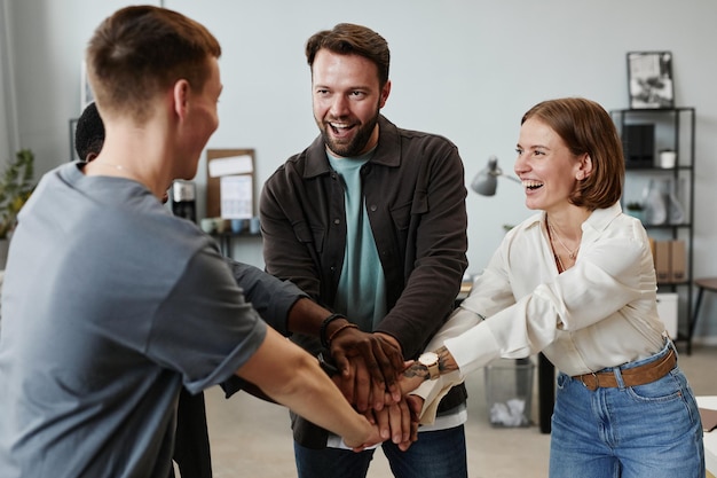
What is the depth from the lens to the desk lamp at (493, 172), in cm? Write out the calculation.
Edge pixels: (498, 160), (470, 187)
True span parallel to the image plane ≈ 24.6 cm
Span in the image = sqrt((498 - 470)^2 + (187 - 160)^2) = 39 px
Focal length ≈ 780 px
Distance from the camera = focal length * true span / span in the image = 780 * 24.6 / 39 = 492.0 cm
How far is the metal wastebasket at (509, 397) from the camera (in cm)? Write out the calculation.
Edge pixels: (508, 359), (508, 427)
True span parallel to the image plane ≈ 38.8 cm
Span in the image = 427 - 359 = 68 px
Distance from the camera = focal length * true span / span in the image = 780 * 38.8 / 68 = 445.1 cm
